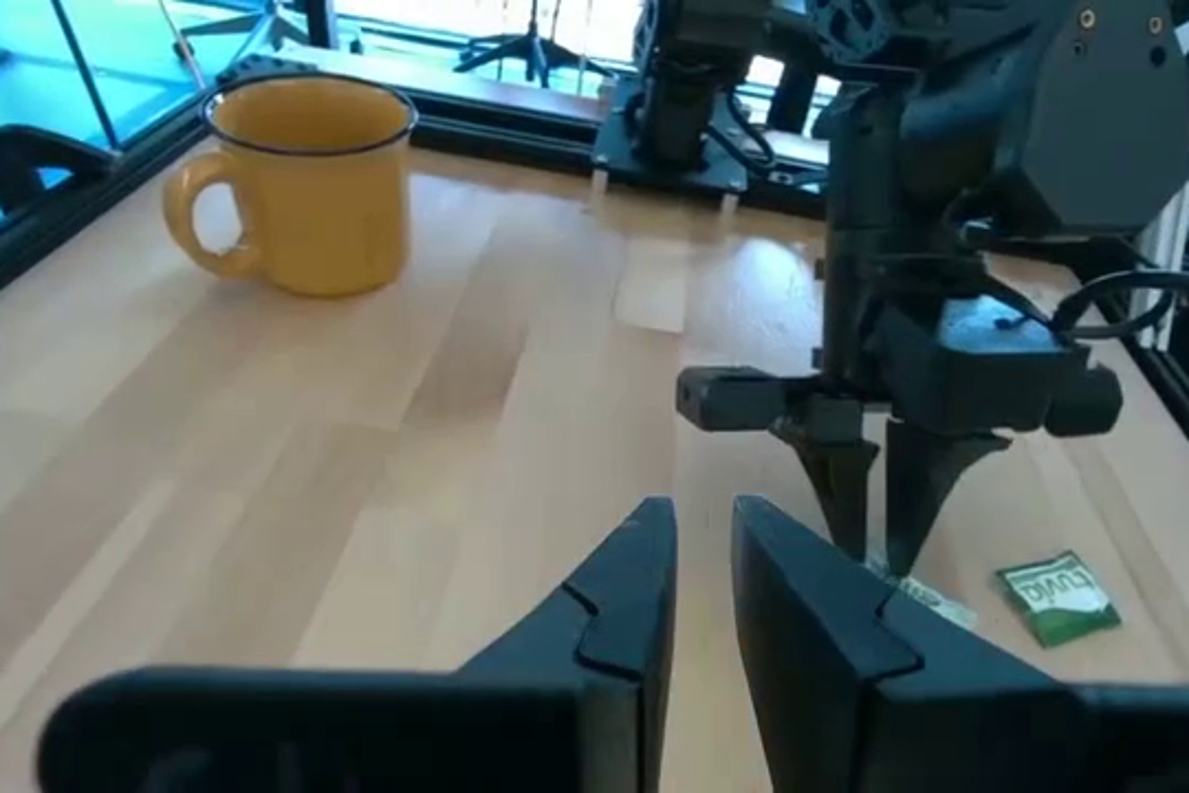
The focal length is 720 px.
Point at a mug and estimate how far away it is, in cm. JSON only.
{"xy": [311, 131], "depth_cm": 43.2}
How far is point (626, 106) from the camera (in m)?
0.631
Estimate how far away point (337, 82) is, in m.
0.427
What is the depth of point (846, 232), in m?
0.292
